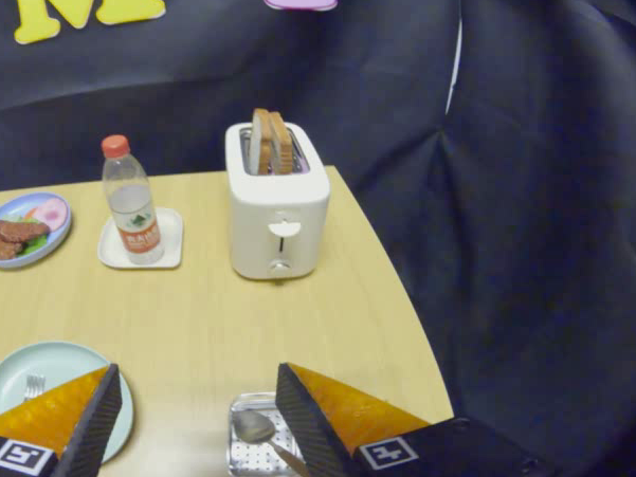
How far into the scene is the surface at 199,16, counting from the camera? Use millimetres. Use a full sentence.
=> The estimated depth of the surface at 199,16 from the camera is 515 millimetres.
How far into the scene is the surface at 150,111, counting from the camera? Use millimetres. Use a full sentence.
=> The distance between the lens and the surface at 150,111 is 626 millimetres.
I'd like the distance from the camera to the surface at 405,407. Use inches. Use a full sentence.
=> The surface at 405,407 is at a depth of 14.7 inches.
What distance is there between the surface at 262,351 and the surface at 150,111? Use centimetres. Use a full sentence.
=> The surface at 150,111 lies at a distance from the surface at 262,351 of about 60.3 centimetres.
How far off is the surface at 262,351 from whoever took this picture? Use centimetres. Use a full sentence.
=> Measured from the camera, the surface at 262,351 is 40.3 centimetres away.
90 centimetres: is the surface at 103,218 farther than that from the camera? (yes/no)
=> No
